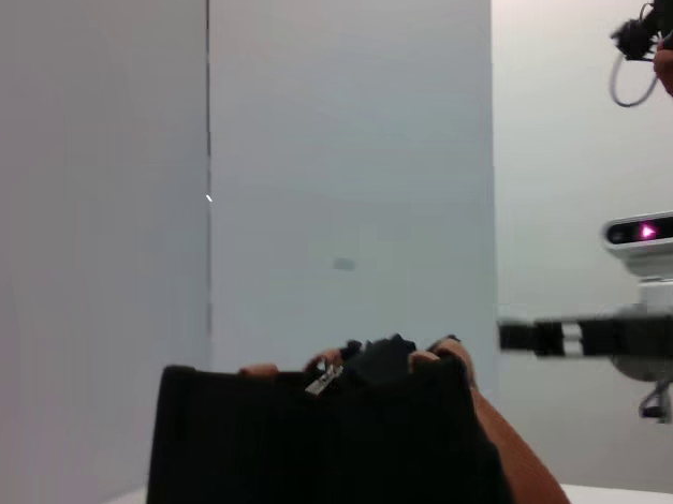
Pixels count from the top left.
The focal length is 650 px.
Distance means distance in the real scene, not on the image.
distance from the spot at pixel (348, 74) to the spot at pixel (659, 456) is roughly 143.8 cm
distance from the spot at pixel (485, 334) to the spot at pixel (616, 172) is roughly 144.4 cm
distance from the spot at pixel (127, 29) to the spot at pixel (257, 190) is roughly 24.8 cm
